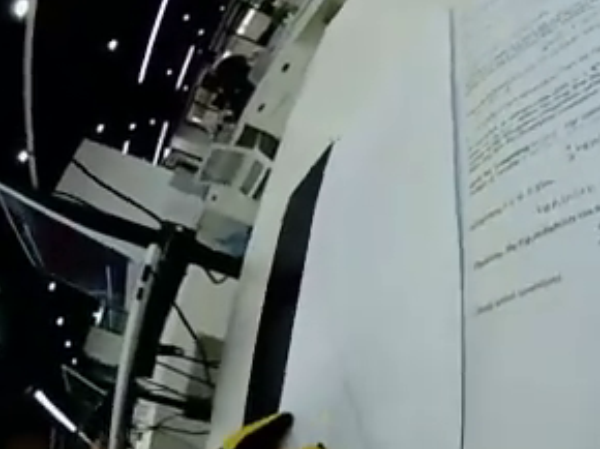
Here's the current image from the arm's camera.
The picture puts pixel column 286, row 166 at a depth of 0.629 m.
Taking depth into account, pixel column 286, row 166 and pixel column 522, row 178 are 0.514 m apart.
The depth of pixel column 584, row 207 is 0.097 m.
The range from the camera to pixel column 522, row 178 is 0.127 m.
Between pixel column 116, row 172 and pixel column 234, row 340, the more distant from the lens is pixel column 116, row 172.
